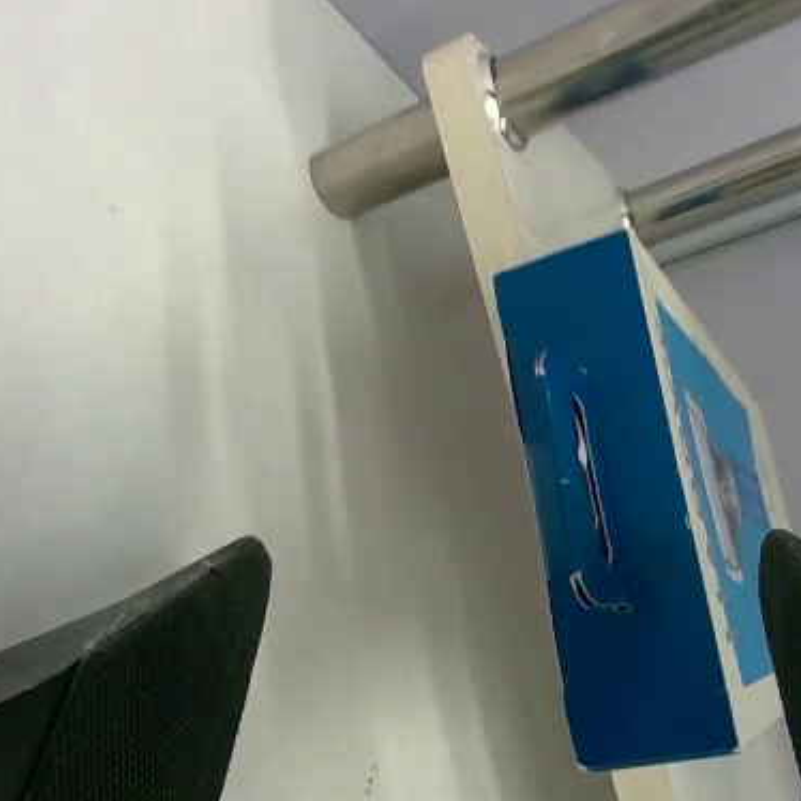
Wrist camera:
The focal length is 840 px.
- the blue-and-white box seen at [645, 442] distance from lens: 18 cm.
- left or right from the fingertips to the blue-and-white box: Right.
